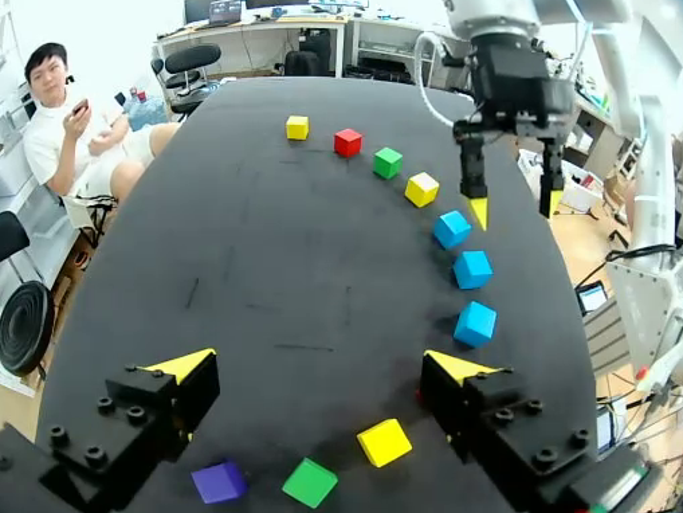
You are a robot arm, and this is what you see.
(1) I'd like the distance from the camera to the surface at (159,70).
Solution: 1.519 meters
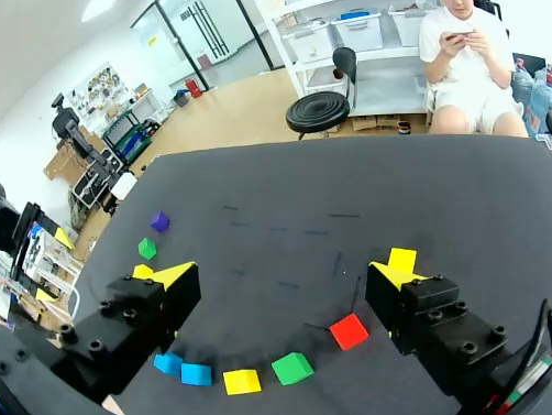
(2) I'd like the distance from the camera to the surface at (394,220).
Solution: 0.283 meters
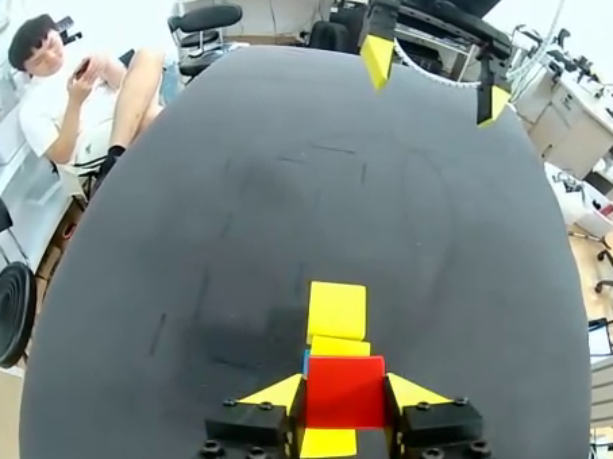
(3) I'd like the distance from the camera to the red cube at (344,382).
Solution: 0.094 meters
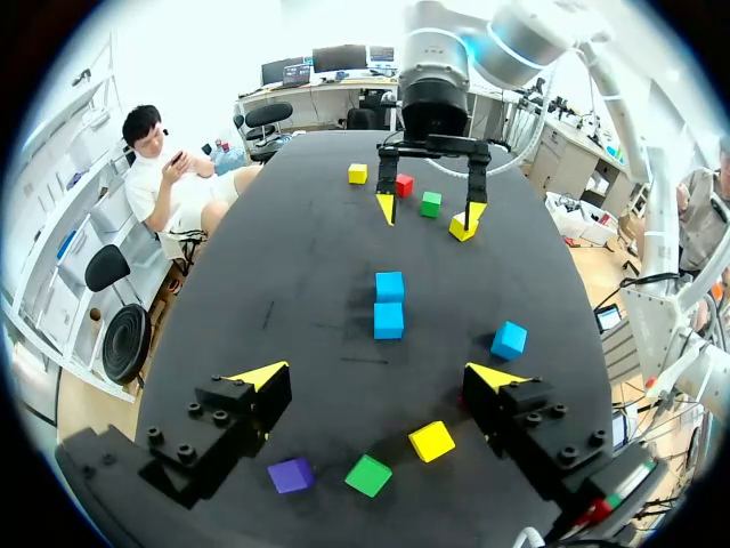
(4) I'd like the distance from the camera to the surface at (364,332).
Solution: 0.270 meters
